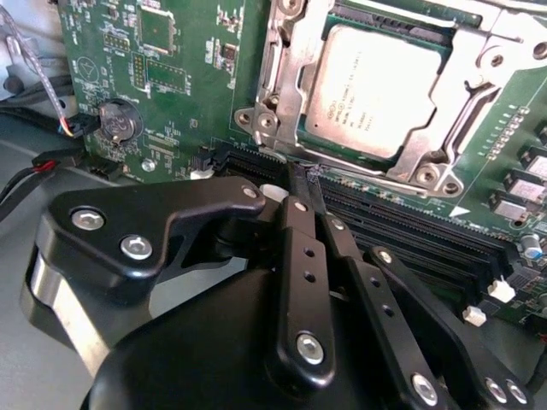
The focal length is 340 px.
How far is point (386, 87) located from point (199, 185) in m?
0.074

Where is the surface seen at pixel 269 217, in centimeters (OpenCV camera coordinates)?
(-0.1, 0.5, 11.2)

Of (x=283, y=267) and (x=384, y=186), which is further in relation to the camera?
(x=384, y=186)

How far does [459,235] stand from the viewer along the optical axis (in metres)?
0.149

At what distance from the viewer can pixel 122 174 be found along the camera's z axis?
20.4cm

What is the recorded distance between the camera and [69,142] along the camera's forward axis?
0.214m

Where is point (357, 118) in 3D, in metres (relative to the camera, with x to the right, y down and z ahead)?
(0.033, -0.032, 0.129)

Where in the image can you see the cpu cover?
(282,95)

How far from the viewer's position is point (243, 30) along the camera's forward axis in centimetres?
13.2

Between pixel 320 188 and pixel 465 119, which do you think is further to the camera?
pixel 320 188

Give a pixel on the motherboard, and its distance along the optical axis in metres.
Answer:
(171,85), 0.157 metres

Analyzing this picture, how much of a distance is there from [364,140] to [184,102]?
8.5 centimetres

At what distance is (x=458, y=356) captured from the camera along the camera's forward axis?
8.6 centimetres

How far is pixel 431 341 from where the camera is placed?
0.309ft

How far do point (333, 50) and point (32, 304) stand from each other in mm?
116

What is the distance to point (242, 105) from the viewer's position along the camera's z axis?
15.1 cm

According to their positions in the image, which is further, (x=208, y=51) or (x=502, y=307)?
(x=502, y=307)

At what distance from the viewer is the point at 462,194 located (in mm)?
142

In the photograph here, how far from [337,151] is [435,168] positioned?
40 mm
